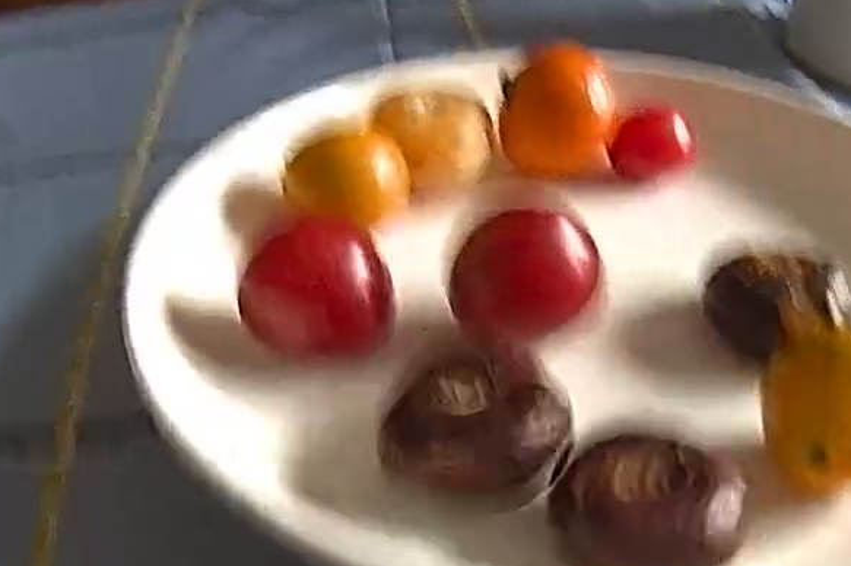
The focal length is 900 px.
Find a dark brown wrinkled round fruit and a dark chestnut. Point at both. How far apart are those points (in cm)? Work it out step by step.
Dark brown wrinkled round fruit: pixel (638, 506), depth ≈ 17.0 cm
Dark chestnut: pixel (476, 415), depth ≈ 18.8 cm
Gap across the image ≈ 3.6 cm
Depth gap = 18.8 - 17.0 = 1.8 cm
Straight-line distance = √(gap across the image² + depth gap²) = √(3.6² + 1.8²) = 4.0 cm
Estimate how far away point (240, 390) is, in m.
0.214
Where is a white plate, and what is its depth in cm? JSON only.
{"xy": [282, 433], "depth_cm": 20.9}
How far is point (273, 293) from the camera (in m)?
0.210
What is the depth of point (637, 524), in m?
0.168
